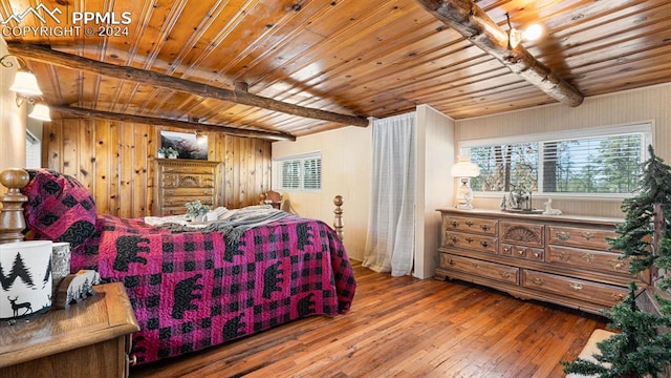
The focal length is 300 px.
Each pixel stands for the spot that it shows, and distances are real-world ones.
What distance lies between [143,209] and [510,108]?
238 inches

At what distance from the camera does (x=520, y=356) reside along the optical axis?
2160mm

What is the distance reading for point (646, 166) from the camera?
4.45 feet

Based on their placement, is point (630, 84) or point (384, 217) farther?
point (384, 217)

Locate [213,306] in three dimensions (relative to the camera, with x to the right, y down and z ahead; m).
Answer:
(-0.92, 0.88, 2.26)

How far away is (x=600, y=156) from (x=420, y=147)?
73.3 inches

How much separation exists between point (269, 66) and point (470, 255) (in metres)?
3.10

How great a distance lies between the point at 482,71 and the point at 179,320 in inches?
127

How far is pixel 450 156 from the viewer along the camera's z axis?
428 centimetres

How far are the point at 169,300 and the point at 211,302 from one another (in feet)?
0.94

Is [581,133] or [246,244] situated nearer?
[246,244]

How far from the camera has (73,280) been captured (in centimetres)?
106

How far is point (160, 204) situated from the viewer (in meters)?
5.45

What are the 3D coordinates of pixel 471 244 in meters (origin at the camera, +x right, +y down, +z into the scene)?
(1.65, 0.67, 3.64)

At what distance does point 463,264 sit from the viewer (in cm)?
369

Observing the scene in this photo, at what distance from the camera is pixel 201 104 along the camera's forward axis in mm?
4242

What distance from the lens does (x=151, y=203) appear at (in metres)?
5.51

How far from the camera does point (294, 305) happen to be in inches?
106

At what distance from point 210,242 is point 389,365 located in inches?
61.8

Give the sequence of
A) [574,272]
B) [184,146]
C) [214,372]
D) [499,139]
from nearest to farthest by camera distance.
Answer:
[214,372] < [574,272] < [499,139] < [184,146]

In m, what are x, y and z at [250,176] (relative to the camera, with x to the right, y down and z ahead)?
(-1.91, -0.27, 6.71)

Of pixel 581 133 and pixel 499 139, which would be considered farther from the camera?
pixel 499 139

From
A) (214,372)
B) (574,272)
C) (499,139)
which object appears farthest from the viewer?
(499,139)
